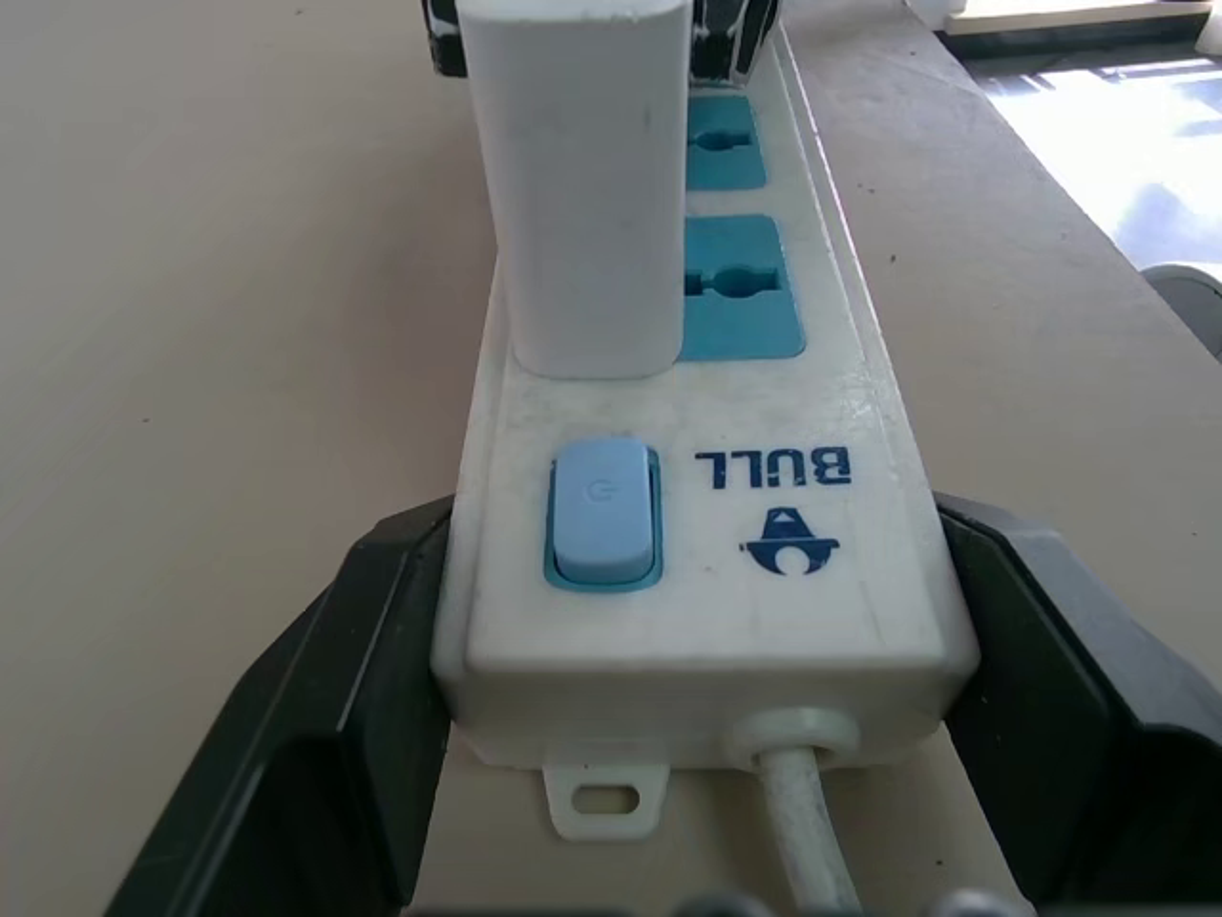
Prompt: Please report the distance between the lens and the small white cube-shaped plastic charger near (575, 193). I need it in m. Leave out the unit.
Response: 0.085

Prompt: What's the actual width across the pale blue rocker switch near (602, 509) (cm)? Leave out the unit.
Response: 1.1

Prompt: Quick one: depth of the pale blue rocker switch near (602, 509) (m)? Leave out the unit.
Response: 0.085

